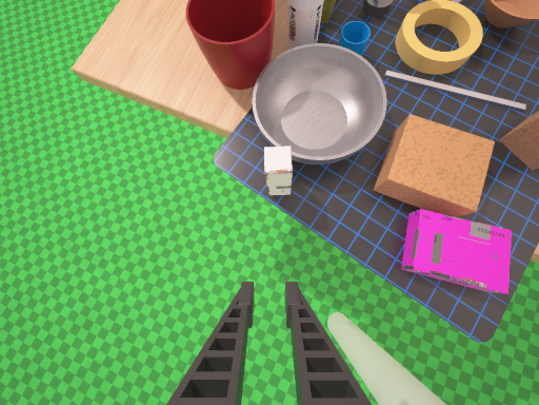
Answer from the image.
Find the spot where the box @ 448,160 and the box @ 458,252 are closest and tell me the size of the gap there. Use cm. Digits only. 0.5
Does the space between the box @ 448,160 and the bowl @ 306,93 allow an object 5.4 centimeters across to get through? no
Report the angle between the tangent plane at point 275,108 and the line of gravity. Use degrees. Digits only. 57
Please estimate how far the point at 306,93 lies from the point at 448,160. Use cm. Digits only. 20.4
